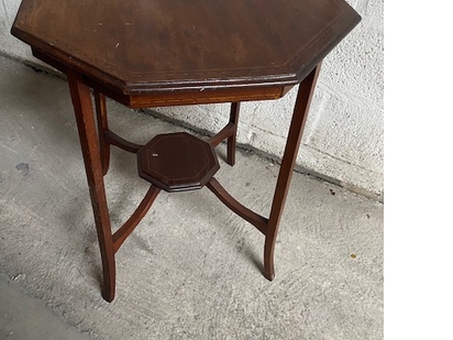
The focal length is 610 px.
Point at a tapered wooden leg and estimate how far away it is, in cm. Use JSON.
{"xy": [94, 176], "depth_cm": 121.7}
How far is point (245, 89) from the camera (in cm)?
100.3
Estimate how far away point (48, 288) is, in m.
1.459
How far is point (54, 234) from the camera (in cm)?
158.4
